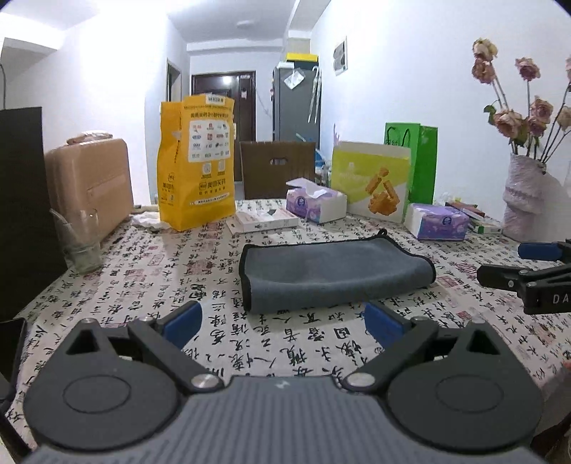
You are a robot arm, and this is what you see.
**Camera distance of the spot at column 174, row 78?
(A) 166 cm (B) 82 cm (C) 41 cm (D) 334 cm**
(D) 334 cm

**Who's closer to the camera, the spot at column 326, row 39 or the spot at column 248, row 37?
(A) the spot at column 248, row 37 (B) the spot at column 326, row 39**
(B) the spot at column 326, row 39

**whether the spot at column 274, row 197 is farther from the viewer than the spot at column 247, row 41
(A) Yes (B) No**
(B) No

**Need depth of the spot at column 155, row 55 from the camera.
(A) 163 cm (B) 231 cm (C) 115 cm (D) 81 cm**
(B) 231 cm

